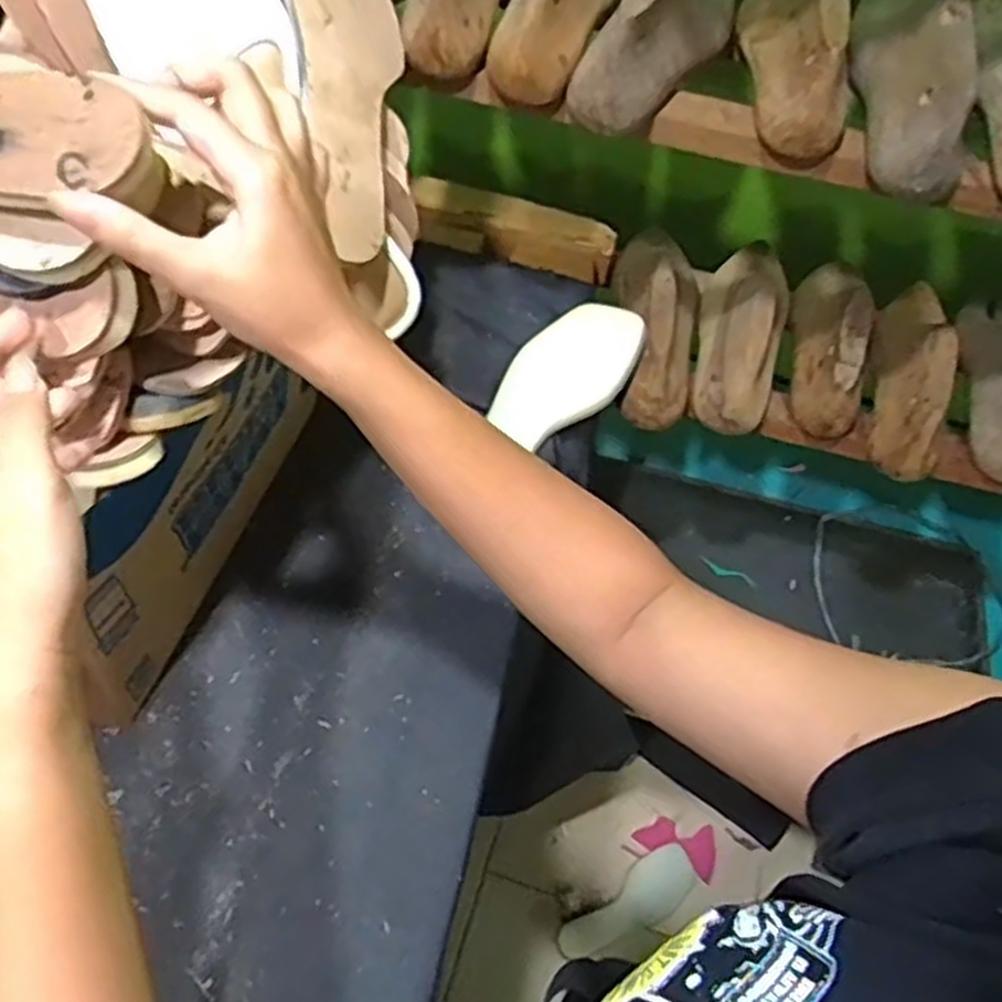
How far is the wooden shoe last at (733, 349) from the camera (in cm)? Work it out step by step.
Edges: (753, 243), (731, 434)
Physical span ~ 16.9 cm
Apparent span = sqrt((753 - 731)**2 + (434 - 243)**2) = 192 px
Focal length ~ 880 px
Depth = focal length * physical span / apparent span = 880 * 16.9 / 192 = 77.5 cm
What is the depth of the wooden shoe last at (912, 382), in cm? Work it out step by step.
Edges: (918, 282), (908, 482)
Physical span ~ 16.9 cm
Apparent span = sqrt((918 - 908)**2 + (482 - 282)**2) = 200 px
Depth = focal length * physical span / apparent span = 880 * 16.9 / 200 = 74.4 cm
